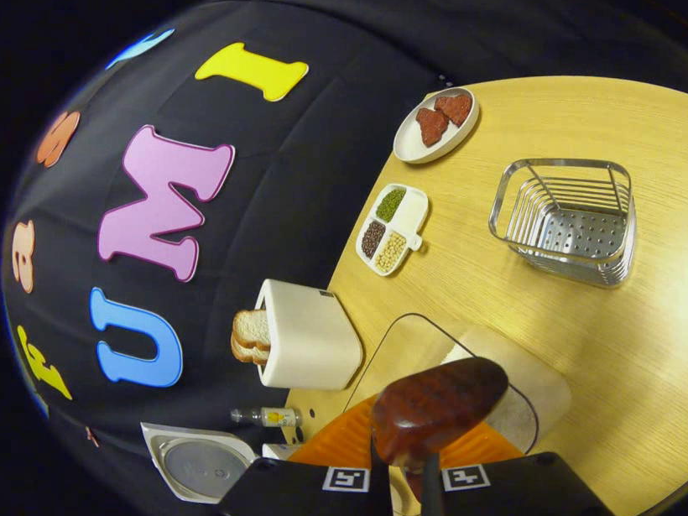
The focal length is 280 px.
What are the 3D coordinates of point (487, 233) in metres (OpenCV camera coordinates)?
(0.159, -0.034, 0.270)

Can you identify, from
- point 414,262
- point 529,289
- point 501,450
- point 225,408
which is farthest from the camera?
point 225,408

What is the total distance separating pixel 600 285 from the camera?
0.14 meters

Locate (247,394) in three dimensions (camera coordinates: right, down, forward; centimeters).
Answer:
(-32.4, 45.9, 69.5)

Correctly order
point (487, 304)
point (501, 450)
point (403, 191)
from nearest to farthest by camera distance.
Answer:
point (501, 450), point (487, 304), point (403, 191)

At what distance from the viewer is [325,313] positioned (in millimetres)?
461

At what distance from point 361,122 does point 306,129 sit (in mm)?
148

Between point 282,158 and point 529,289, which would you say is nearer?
point 529,289

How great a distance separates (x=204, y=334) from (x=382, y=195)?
58.7cm

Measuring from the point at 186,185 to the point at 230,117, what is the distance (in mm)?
206

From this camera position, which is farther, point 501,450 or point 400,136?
point 400,136

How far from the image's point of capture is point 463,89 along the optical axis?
1.082ft

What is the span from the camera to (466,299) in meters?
0.27

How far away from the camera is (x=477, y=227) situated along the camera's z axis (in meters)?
0.28

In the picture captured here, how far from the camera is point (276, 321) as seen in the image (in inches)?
15.19

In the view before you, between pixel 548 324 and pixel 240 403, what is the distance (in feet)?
2.84

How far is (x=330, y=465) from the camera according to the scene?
0.06 meters

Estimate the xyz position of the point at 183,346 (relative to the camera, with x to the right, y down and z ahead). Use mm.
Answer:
(-459, 254, 603)

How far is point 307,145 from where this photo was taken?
0.61 m

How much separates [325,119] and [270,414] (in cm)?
83.9

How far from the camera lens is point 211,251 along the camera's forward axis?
1.950ft

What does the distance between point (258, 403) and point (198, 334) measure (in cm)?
32.2

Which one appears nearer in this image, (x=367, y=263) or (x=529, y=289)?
(x=529, y=289)
